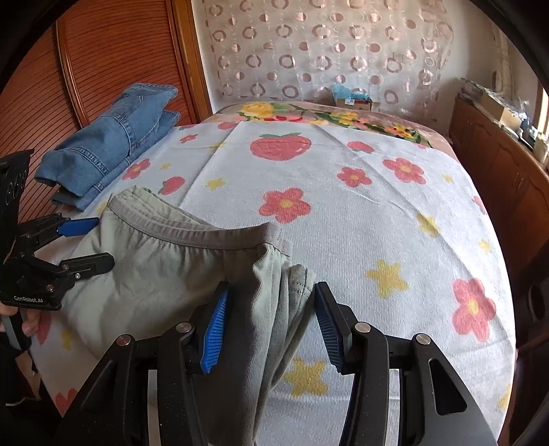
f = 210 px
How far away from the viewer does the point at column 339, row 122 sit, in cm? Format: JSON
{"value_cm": 91.9}
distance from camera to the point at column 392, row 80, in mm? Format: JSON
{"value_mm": 1178}
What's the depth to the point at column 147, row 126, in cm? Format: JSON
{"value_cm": 27.0}
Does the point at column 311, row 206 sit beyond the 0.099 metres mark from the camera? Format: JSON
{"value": true}
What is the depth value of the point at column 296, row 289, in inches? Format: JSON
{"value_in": 4.5}
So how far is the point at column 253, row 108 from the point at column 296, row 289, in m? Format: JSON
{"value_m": 1.221}
